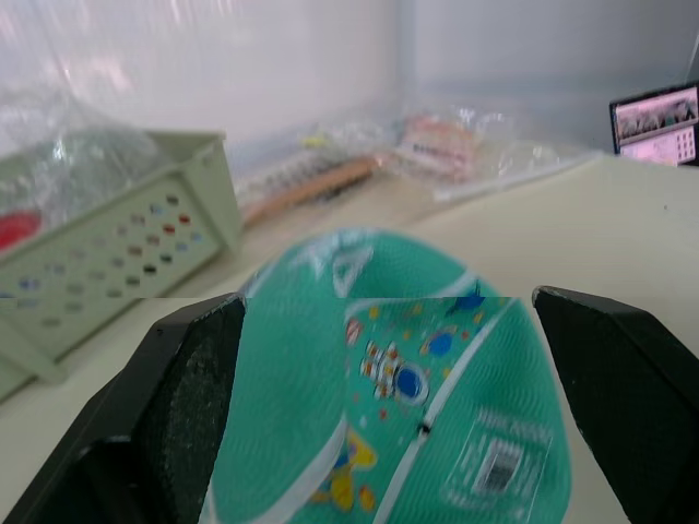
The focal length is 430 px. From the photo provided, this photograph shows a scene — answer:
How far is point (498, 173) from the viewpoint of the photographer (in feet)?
1.722

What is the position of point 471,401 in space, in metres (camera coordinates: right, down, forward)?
(0.050, 0.056, 0.177)

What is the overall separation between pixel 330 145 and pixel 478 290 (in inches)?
19.47

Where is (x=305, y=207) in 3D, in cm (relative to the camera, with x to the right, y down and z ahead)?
(-5.3, -6.9, 52.1)

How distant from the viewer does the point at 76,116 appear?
0.368m

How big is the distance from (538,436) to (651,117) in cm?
82.6

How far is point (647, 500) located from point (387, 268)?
11.1 cm

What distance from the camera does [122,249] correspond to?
0.334 m

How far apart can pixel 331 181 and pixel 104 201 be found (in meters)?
0.291

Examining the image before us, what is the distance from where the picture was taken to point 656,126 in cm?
77.8

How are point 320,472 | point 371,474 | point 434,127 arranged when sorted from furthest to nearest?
point 434,127
point 371,474
point 320,472

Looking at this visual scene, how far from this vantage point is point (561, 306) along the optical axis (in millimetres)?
91

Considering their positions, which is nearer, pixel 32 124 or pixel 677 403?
pixel 677 403

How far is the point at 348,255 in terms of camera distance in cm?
15.4

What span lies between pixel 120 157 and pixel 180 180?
6.3cm

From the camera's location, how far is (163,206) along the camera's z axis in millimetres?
358

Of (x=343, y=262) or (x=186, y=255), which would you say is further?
(x=186, y=255)

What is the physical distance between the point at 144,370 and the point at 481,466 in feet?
0.474

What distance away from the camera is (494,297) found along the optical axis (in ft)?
0.649

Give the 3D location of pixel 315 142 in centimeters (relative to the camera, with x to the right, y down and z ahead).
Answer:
(-5.3, -19.1, 67.2)

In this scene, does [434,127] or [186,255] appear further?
[434,127]

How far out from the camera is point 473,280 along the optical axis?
19.5 centimetres

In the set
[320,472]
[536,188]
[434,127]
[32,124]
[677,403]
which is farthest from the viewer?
[434,127]
